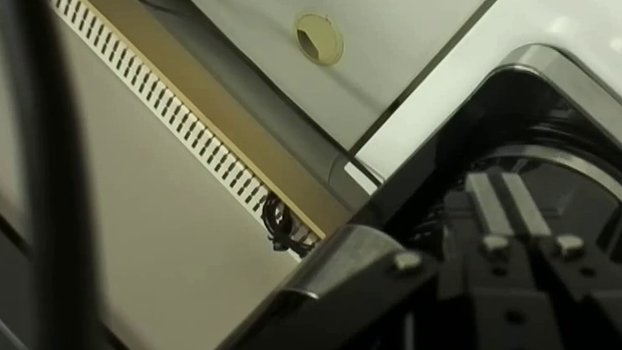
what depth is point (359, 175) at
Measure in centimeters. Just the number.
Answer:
58.3
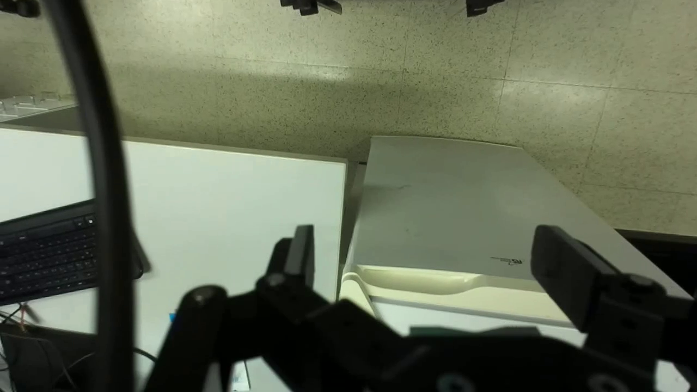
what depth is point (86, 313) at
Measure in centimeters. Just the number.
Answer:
83.6
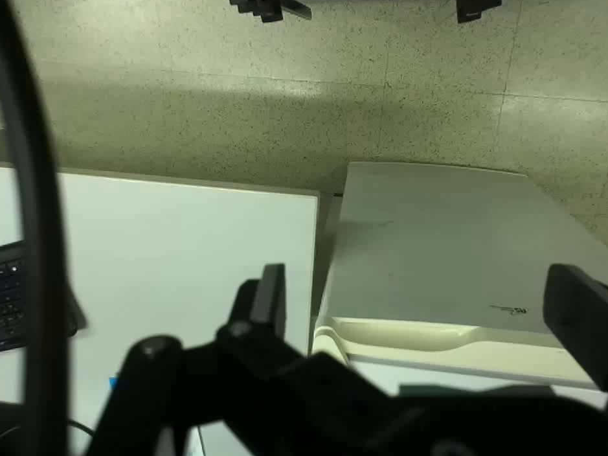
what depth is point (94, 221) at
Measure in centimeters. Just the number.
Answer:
72.2
